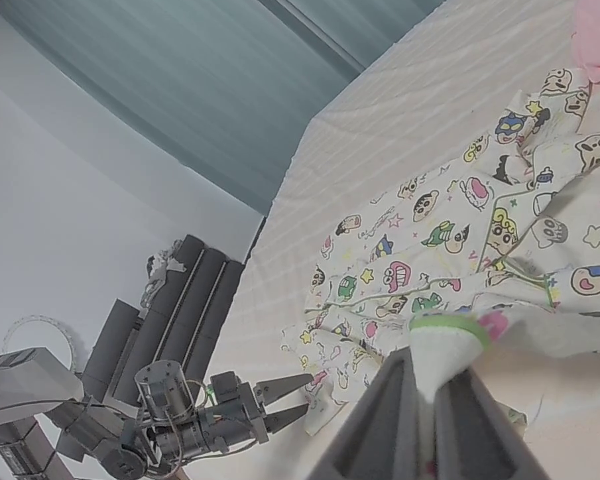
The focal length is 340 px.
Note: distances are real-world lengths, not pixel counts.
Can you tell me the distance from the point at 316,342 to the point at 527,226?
355 mm

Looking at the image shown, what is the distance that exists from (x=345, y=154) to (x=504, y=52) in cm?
50.5

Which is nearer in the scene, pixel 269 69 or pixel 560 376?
pixel 560 376

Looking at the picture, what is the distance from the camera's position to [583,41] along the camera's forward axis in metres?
0.265

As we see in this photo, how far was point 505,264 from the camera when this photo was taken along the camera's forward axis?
298 millimetres

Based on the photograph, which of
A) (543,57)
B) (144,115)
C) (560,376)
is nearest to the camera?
(560,376)

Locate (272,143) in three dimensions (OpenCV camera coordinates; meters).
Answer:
(-0.190, -0.604, 2.197)

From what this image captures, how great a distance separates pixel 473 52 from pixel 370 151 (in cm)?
32.9

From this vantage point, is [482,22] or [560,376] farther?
[482,22]

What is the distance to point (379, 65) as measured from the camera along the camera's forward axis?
1.143 meters

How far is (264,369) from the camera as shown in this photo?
69.5 centimetres

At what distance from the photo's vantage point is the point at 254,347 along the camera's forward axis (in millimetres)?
795

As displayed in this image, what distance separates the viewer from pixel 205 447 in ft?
1.300

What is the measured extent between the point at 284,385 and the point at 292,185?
863mm

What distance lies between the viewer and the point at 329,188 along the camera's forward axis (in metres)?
0.880

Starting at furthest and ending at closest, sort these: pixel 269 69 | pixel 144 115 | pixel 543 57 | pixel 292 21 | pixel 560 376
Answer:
pixel 144 115, pixel 269 69, pixel 292 21, pixel 543 57, pixel 560 376

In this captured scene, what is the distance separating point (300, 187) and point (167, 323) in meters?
1.644

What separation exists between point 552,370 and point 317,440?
327mm

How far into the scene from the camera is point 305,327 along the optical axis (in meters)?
0.597

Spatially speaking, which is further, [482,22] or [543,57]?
[482,22]

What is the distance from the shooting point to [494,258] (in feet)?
1.071

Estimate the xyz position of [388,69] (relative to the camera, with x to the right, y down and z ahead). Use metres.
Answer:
(0.272, -0.563, 1.020)

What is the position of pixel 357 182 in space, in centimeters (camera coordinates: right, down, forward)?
(12.4, -12.6, 75.5)
